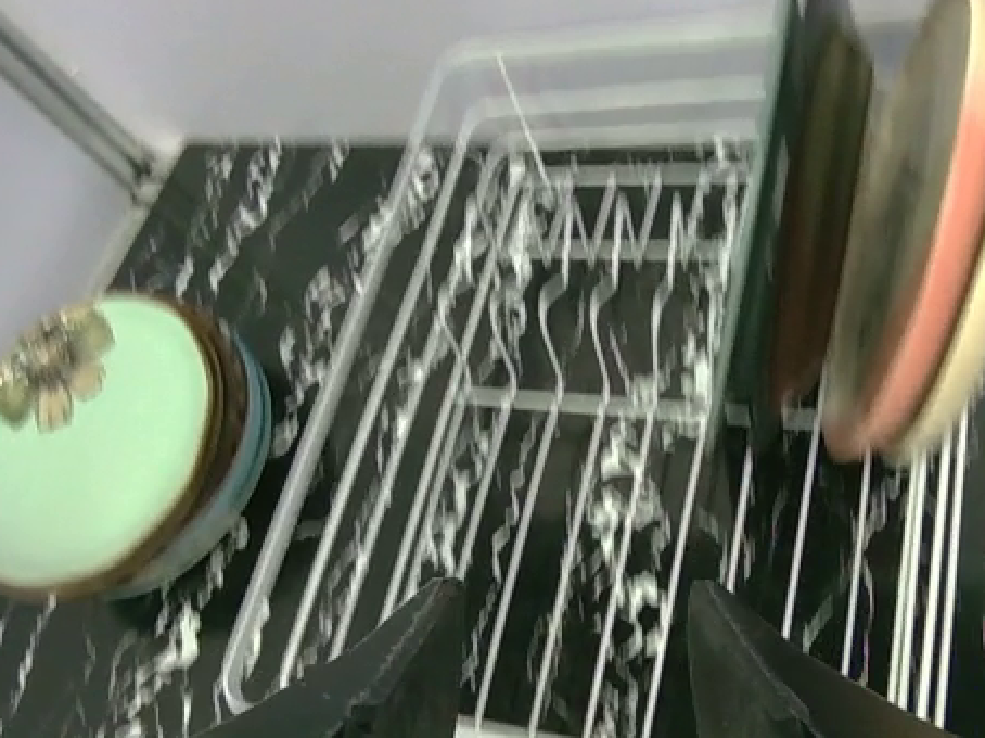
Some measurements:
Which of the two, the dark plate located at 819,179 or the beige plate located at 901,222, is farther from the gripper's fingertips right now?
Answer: The beige plate.
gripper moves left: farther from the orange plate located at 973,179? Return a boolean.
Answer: True
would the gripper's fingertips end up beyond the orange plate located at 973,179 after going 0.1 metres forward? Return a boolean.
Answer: False
